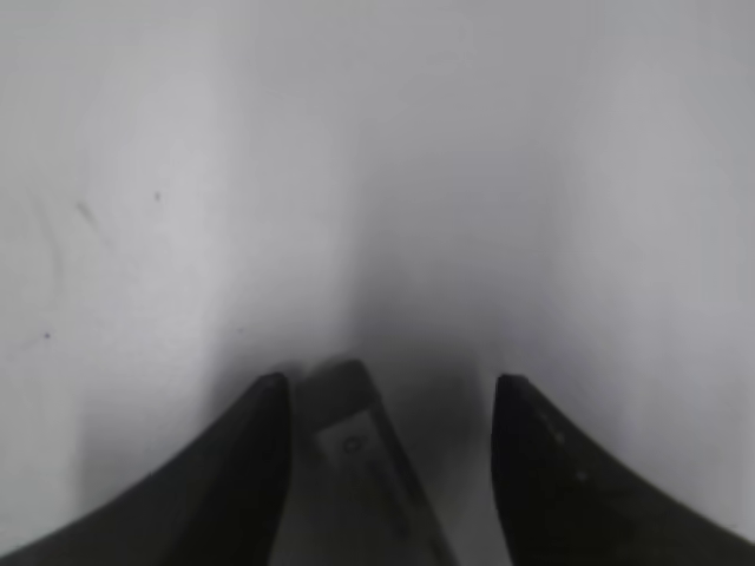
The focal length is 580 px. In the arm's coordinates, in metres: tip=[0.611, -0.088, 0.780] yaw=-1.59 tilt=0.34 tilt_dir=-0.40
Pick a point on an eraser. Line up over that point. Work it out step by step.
Eraser: at (355, 440)
Where the gripper would land: (390, 433)
Gap right in the picture: about -0.007 m
Gap up in the picture: about -0.001 m
Picture right, in the arm's axes = (cos(yaw), sin(yaw)) = (cos(-1.59), sin(-1.59)) = (-0.019, -1.000)
Picture up, in the arm's axes = (-sin(yaw), cos(yaw)) = (1.000, -0.019)
Move = gap right * picture right + gap up * picture up = -0.007 * (-0.019, -1.000) + (-0.001) * (1.000, -0.019) = (-0.001, 0.007) m
Target = tip + move = (0.611, -0.088) + (-0.001, 0.007) = (0.610, -0.081) m
Distance to move = sqrt((-0.001)^2 + 0.007^2) = 0.007 m
Already lined up (within 0.02 m)? 0.007 < 0.02, so yes
